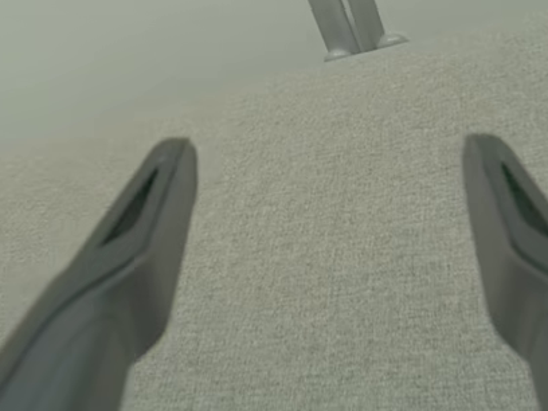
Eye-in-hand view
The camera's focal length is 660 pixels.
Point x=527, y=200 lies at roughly nine centimetres from the camera.
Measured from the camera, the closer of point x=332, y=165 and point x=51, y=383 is point x=51, y=383.
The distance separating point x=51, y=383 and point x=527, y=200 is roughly six centimetres.
